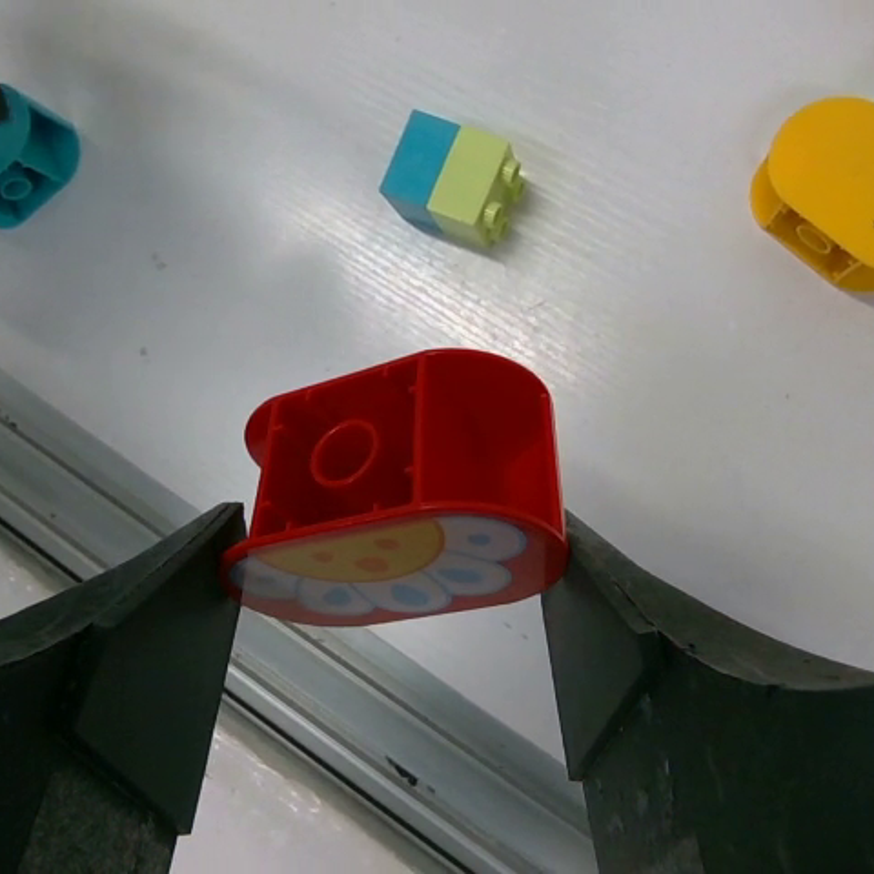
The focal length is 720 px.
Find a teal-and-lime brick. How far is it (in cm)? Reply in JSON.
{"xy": [452, 181], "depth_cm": 24.9}
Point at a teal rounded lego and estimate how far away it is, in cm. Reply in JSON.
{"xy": [4, 168], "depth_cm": 29.8}
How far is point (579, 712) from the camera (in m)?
0.109
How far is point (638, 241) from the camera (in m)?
0.263
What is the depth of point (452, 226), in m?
0.263
